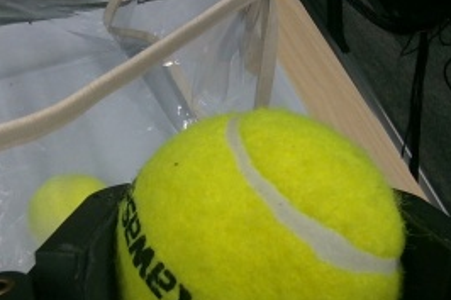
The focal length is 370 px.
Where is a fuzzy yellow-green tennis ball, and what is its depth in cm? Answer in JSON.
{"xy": [261, 234], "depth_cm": 6.4}
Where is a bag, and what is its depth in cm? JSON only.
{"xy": [31, 85], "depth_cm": 36.1}
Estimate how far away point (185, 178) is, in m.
0.073
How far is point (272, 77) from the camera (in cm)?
23.3
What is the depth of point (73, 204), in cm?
26.0
